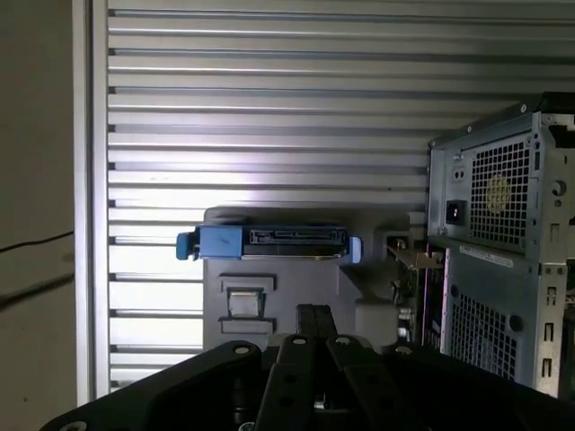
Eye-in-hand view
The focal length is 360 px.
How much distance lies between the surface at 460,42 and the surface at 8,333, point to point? 149.1 cm
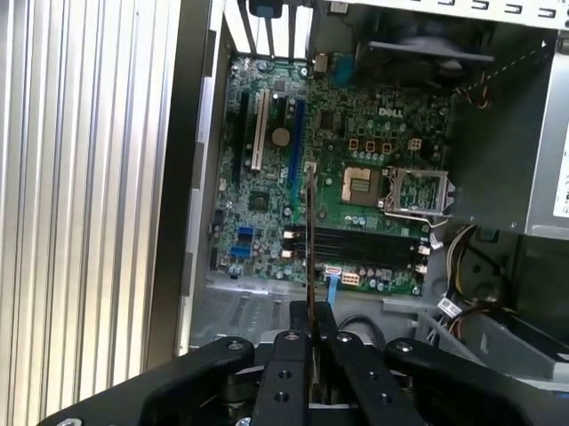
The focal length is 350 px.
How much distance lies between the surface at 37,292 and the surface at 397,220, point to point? 44.0 cm
